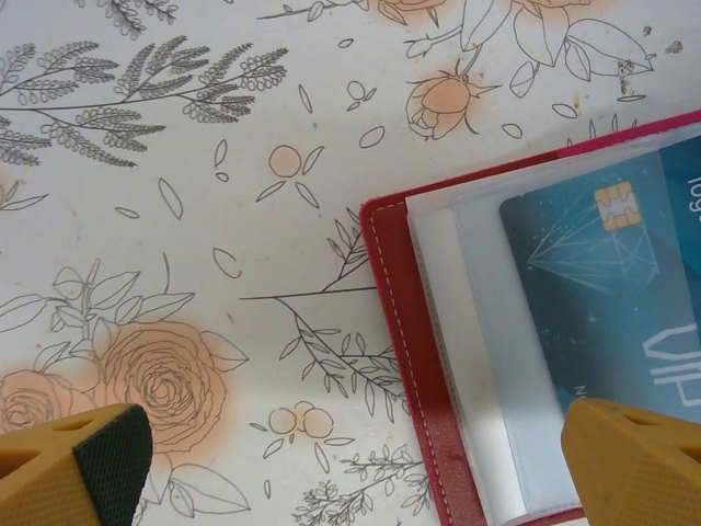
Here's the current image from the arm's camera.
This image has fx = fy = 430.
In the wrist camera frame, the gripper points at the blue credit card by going up.
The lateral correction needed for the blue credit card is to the right.
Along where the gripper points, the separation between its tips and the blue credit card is 1.6 centimeters.
